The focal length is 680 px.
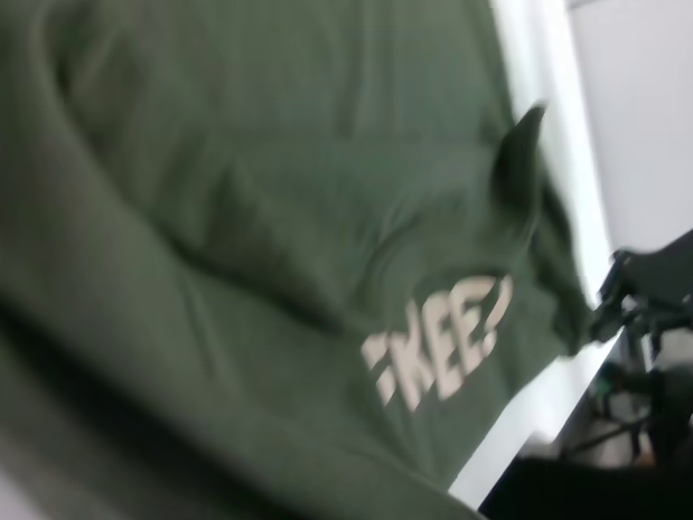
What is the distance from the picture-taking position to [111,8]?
21.8 cm

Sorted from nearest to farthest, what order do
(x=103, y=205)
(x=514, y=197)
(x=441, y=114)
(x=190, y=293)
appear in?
(x=103, y=205)
(x=190, y=293)
(x=441, y=114)
(x=514, y=197)

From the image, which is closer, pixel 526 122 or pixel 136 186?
pixel 136 186

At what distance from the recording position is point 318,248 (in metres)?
0.304

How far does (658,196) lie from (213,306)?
0.779 metres

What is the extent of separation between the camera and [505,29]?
0.613 meters

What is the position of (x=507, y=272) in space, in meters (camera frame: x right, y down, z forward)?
(0.122, 0.009, 0.517)

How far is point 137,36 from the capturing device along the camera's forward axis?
22.5 cm

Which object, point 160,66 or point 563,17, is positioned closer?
point 160,66

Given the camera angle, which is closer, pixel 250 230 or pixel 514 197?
pixel 250 230

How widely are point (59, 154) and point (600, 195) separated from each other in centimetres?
81.7

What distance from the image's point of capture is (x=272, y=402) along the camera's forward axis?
270mm

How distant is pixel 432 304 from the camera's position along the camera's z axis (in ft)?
1.349

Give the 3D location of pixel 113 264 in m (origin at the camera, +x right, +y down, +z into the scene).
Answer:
(-0.067, 0.001, 0.196)

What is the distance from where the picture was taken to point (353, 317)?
1.040 ft

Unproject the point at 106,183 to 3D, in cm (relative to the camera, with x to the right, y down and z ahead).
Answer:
(-7.0, -2.2, 20.2)

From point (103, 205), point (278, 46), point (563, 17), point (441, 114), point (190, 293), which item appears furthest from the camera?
point (563, 17)

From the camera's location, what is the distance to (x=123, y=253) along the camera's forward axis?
0.200m

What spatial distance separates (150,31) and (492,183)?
0.335 meters

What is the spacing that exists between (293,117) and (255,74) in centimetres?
2.8

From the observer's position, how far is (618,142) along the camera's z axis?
0.891 m

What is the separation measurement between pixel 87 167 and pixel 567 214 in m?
0.546

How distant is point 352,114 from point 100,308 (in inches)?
7.52
